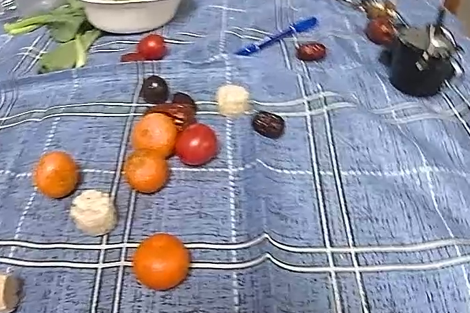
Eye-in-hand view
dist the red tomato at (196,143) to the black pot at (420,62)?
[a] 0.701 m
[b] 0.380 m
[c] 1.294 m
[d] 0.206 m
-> [d]
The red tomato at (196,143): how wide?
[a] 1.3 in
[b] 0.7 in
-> [a]
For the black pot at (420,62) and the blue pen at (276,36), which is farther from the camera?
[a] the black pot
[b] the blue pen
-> [b]
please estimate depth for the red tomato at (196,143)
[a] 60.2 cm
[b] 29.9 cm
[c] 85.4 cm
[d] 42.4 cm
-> [b]
